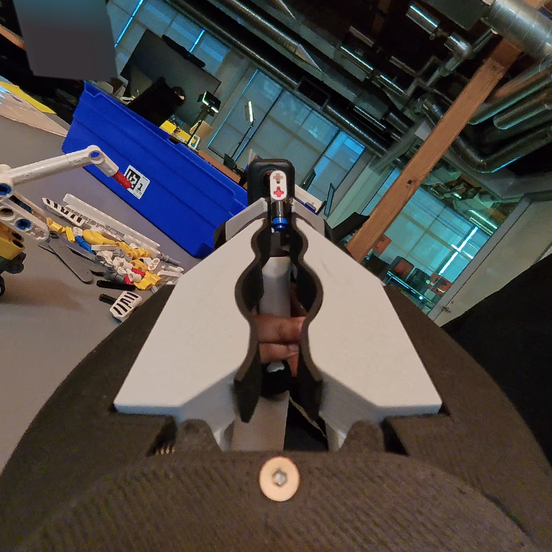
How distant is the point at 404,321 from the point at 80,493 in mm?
72

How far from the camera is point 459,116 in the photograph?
2.584m

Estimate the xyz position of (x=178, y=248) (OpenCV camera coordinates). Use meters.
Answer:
(-0.123, -0.039, 0.432)

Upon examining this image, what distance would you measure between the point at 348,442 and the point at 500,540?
0.075 ft

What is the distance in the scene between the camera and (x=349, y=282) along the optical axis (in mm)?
96

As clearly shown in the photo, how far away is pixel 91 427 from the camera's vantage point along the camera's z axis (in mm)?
64

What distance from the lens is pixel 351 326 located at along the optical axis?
82mm

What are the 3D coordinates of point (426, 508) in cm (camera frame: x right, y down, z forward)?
(2.2, 3.2, 4.9)

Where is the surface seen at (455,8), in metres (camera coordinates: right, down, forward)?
(1.271, -1.886, 2.154)

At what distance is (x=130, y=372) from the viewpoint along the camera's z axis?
7.3 cm

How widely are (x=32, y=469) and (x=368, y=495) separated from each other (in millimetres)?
54

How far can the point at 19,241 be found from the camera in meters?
0.169

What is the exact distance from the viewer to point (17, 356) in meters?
0.162

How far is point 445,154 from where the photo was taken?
3883 millimetres

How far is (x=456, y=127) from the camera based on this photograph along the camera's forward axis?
259.2 cm
